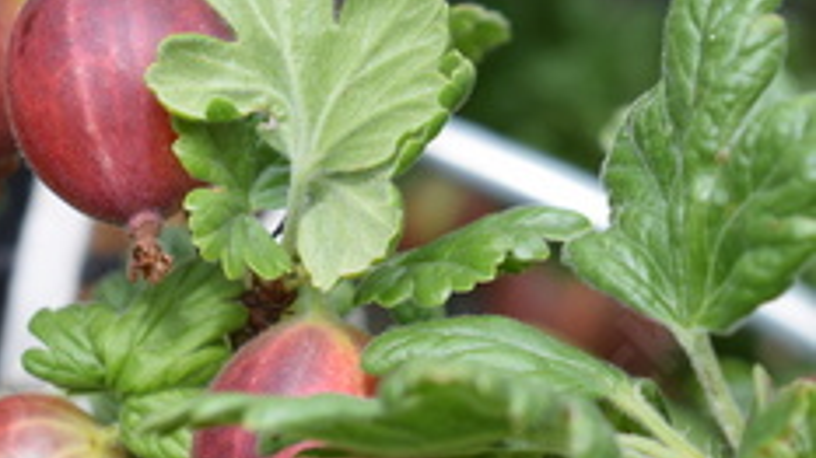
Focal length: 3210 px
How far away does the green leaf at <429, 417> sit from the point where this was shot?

232 millimeters

